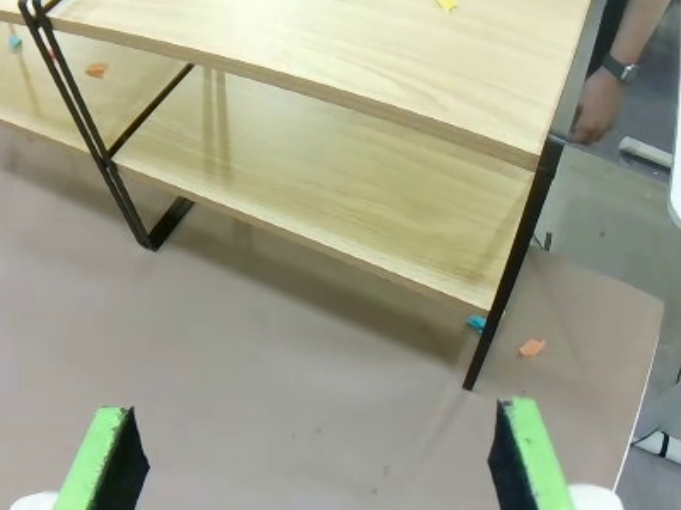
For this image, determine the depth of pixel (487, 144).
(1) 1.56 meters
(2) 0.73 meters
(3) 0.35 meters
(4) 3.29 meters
3
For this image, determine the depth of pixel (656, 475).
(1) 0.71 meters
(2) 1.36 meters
2
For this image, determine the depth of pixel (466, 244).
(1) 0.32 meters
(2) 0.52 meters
2
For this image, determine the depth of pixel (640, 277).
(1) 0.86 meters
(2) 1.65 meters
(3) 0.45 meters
2
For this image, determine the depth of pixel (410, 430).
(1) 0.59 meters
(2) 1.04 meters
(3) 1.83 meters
1
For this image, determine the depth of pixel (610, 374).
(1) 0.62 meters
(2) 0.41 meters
1
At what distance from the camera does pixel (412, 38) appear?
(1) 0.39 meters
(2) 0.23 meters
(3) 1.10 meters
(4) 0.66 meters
1
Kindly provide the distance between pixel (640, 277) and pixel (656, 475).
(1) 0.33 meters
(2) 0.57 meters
2
